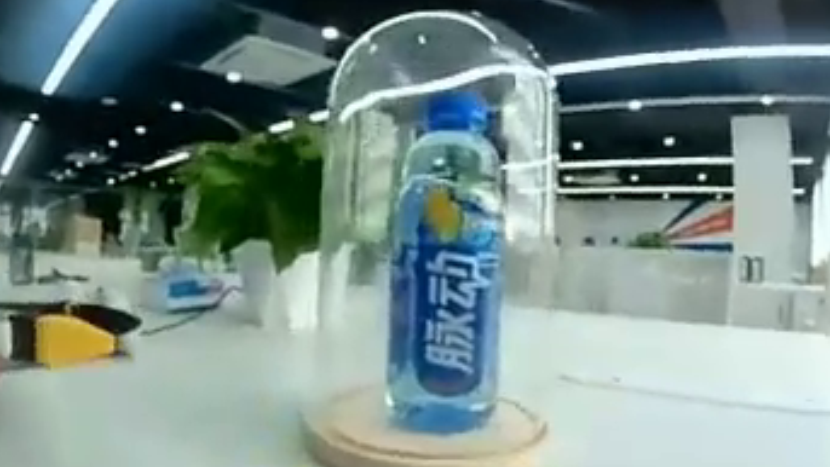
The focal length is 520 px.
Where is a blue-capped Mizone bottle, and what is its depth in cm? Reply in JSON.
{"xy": [444, 281], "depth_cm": 29.1}
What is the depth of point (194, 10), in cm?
331.8
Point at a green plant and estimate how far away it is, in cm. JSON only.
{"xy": [257, 185], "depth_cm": 65.7}
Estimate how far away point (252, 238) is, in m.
0.695
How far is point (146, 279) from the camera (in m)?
0.832
